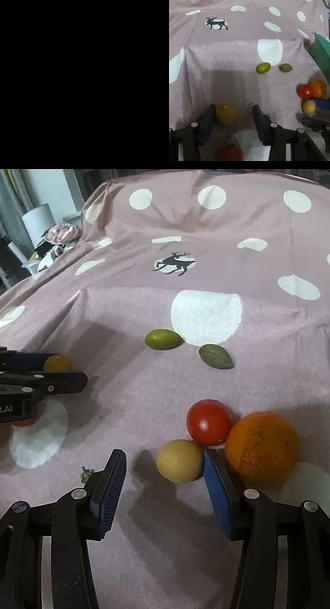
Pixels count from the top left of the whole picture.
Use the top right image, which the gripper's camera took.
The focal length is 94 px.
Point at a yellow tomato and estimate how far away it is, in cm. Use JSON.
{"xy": [225, 114], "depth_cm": 10.2}
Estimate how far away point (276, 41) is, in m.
0.18
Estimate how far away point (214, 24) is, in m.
0.24
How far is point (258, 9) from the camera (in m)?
0.34
